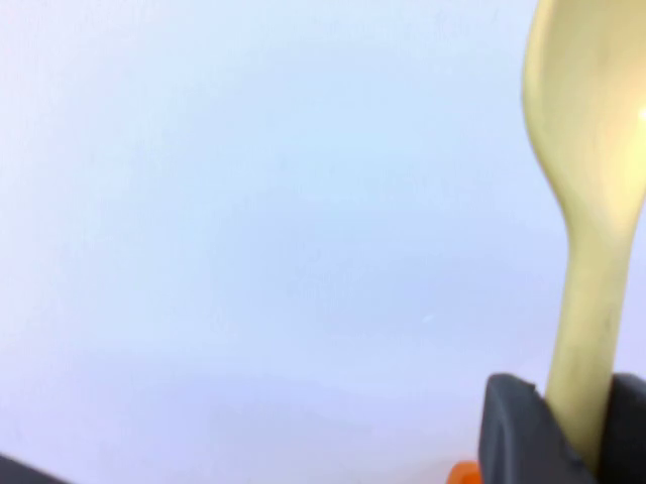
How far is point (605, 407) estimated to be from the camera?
0.370 feet

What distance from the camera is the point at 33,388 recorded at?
39.2cm

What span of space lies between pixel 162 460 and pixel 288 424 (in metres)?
0.095

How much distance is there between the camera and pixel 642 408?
102mm

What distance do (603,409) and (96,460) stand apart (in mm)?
349

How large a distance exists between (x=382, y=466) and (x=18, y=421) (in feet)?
0.859

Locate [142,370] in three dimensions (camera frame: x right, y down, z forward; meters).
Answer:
(-0.099, 0.064, 0.342)

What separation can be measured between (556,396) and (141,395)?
0.278 m

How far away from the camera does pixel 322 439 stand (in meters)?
0.301

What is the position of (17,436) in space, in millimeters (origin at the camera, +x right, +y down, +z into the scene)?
(-206, 123, 420)

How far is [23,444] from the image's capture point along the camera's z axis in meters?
0.419

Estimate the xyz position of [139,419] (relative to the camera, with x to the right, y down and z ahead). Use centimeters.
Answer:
(-10.4, 9.5, 35.3)

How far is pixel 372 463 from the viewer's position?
0.959 ft

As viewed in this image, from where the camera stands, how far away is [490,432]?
4.34 inches

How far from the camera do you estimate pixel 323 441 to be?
301 mm

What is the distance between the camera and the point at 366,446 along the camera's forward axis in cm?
29.2

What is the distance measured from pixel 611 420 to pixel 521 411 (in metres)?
0.025

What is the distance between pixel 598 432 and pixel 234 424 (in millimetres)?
236
